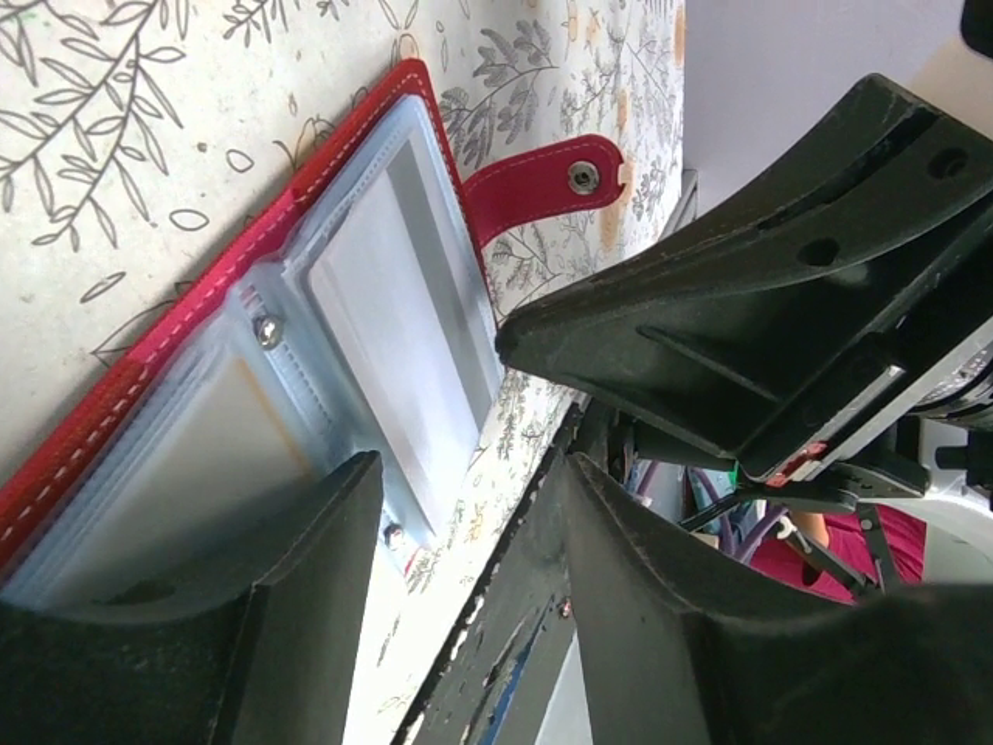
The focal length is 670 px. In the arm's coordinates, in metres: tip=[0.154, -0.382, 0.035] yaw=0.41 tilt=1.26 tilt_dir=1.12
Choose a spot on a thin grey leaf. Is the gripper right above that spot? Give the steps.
Thin grey leaf: at (14, 120)
Where the gripper would land: (410, 454)
Offset right in the image ≈ -0.073 m
Offset up in the image ≈ 0.062 m
Image right, in the arm's axes = (cos(yaw), sin(yaw)) = (cos(0.41), sin(0.41)) = (0.917, 0.399)
Image up, in the arm's axes = (-sin(yaw), cos(yaw)) = (-0.399, 0.917)
Move = offset right * image right + offset up * image up = -0.073 * (0.917, 0.399) + 0.062 * (-0.399, 0.917) = (-0.092, 0.028) m
Target = tip + move = (0.154, -0.382) + (-0.092, 0.028) = (0.062, -0.354) m
Length of the move = sqrt((-0.092)^2 + 0.028^2) = 0.096 m
Lined up (within 0.02 m)? 0.096 >= 0.02, so no
